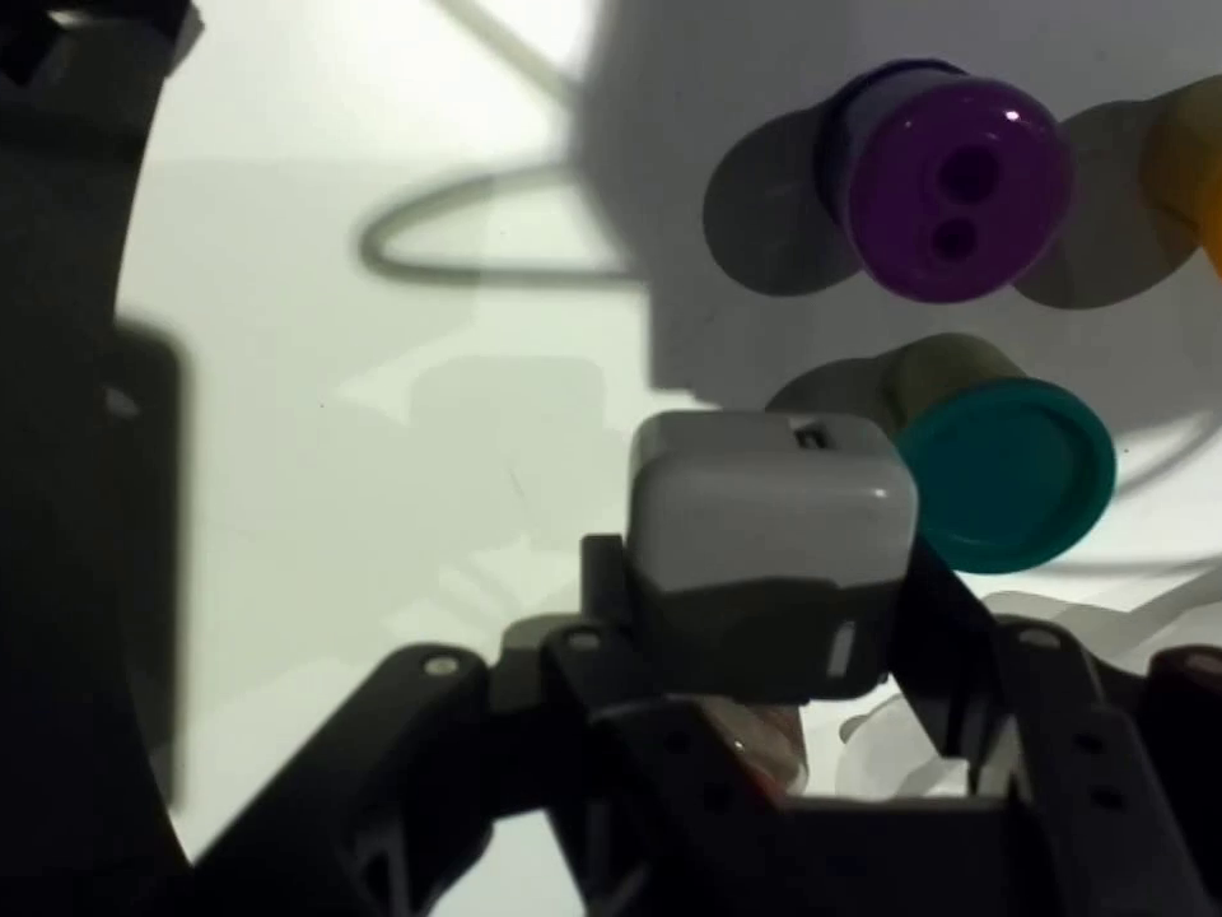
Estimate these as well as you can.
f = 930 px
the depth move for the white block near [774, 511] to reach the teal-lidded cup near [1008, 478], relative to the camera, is farther
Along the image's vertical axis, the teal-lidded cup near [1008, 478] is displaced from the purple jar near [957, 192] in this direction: down.
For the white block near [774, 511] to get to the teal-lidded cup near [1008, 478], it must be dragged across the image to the right.
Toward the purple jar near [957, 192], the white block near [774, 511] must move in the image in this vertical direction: up.
